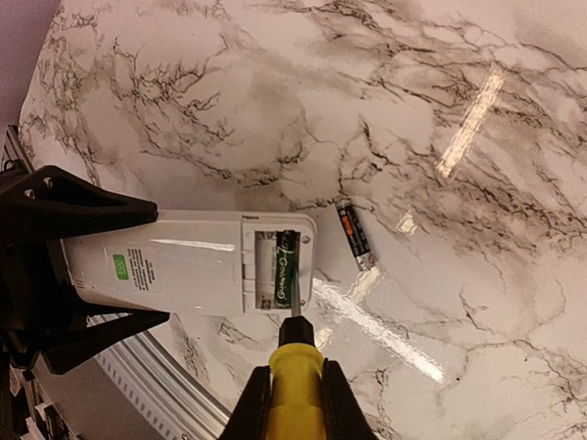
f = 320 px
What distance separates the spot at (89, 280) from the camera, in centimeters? ~14.8 cm
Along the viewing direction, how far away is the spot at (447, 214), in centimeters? ~15.7 cm
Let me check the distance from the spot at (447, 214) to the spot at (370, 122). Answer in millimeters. ~67 mm
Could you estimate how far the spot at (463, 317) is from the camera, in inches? ~6.2 in
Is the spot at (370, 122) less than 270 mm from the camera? Yes
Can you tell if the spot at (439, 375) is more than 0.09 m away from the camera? Yes
